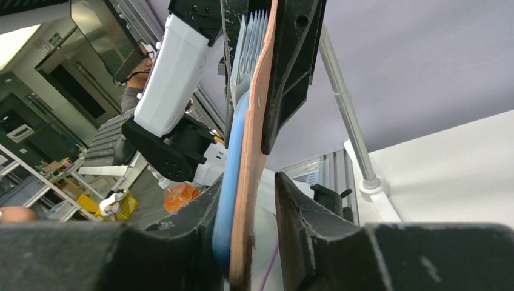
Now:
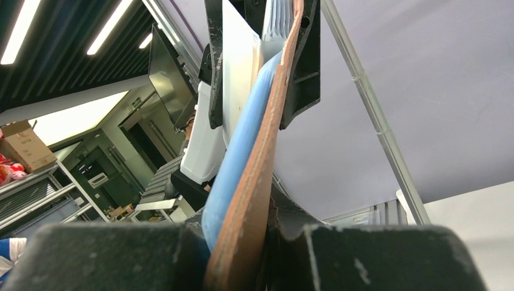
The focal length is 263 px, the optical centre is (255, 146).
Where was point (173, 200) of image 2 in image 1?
[125, 167]
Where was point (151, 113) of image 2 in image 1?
[77, 53]
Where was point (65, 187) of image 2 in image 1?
out of view
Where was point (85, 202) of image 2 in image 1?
[9, 160]
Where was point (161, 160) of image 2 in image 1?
[97, 107]
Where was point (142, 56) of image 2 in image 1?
out of view
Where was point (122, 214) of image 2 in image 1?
[59, 170]
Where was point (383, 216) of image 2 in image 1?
[332, 165]
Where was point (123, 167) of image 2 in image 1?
[51, 117]
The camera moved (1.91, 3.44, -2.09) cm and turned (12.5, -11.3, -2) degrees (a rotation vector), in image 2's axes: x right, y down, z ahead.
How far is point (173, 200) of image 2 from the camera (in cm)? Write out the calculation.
In image 1: (125, 167)
Lens distortion: small
With the camera's turn undone = (125, 167) rotated by (-12.5, 11.3, 2) degrees = (179, 219)
Disparity in y = 219 - 200 = 19 px
Pixels from centre = 219 - 146 = 73 px
Depth = (focal length · move down - pixels from centre · move ahead) / disparity = (263 · 3.44 - 73 · (-2.09)) / 19 = (904.72 - (-152.57)) / 19 = 1057.29 / 19 = 55.6 cm
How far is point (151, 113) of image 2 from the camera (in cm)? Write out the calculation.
In image 1: (77, 53)
Lens distortion: small
With the camera's turn undone = (77, 53) rotated by (-12.5, 11.3, 2) degrees = (153, 115)
Disparity in x = 153 - 151 = 2 px, too small to triangulate
Depth ≈ 477.2 cm
